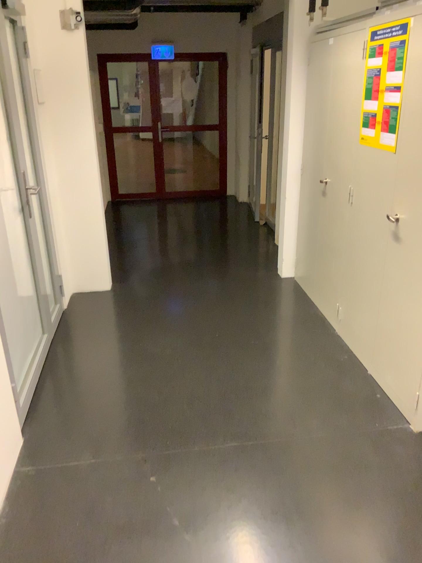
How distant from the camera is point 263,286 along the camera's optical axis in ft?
13.0

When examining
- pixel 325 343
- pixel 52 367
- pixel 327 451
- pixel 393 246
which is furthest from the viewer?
pixel 325 343

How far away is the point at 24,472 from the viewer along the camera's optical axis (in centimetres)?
208

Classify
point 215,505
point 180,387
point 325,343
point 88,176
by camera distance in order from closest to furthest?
point 215,505 → point 180,387 → point 325,343 → point 88,176

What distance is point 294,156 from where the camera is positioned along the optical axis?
3641 mm

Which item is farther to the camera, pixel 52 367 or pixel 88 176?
pixel 88 176

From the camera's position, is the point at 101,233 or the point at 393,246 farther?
the point at 101,233

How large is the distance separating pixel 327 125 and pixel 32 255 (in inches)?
83.2

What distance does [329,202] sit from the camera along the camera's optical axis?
3.20 meters

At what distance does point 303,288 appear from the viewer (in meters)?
3.84

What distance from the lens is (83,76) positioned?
337cm

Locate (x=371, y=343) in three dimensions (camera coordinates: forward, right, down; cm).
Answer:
(268, 92, 39)

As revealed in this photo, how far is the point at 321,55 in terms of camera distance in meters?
3.18

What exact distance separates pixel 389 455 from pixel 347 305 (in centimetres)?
110

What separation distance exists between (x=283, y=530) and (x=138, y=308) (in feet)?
7.06

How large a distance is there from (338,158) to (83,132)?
1.88 metres

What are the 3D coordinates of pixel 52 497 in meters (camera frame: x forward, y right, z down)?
(1.96, -0.66, 0.93)

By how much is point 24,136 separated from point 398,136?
207cm

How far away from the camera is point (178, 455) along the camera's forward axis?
2168 mm

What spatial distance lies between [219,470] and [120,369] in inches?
39.8

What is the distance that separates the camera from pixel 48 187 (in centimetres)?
334

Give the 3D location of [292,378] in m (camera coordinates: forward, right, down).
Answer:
(2.73, 0.48, 0.60)
